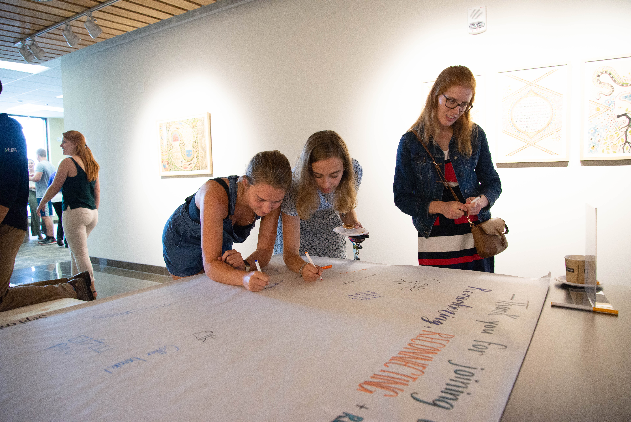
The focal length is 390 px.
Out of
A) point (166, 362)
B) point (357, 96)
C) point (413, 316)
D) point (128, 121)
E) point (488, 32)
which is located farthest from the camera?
point (128, 121)

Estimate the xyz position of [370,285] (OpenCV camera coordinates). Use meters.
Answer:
(0.19, 0.26, 1.37)

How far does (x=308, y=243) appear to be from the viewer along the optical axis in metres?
2.09

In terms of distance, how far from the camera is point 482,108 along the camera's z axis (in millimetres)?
2934

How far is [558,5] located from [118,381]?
3.22 meters

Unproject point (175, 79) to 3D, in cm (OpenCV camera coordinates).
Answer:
(-172, -162, 484)

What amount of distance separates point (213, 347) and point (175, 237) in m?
1.06

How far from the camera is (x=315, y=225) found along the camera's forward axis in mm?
2021

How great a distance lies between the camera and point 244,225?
5.89 feet

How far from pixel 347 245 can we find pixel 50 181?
272 inches

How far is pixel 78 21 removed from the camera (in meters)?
4.35

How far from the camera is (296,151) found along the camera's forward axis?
3975mm

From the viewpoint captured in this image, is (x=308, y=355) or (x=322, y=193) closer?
(x=308, y=355)

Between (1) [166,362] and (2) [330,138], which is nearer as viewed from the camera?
(1) [166,362]

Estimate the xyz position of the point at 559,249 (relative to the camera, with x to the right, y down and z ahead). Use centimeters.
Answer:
(170, 27, 273)

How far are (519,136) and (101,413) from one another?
9.69 feet

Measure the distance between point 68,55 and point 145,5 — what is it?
2872 millimetres

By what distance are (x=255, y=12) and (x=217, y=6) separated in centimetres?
52

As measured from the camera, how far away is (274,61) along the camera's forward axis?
4.02 m

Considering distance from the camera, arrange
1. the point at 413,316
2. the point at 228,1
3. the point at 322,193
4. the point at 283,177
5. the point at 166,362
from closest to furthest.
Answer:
the point at 166,362
the point at 413,316
the point at 283,177
the point at 322,193
the point at 228,1

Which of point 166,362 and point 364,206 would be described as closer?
point 166,362

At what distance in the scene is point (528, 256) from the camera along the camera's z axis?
2.83m

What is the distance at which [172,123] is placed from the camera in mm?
4879
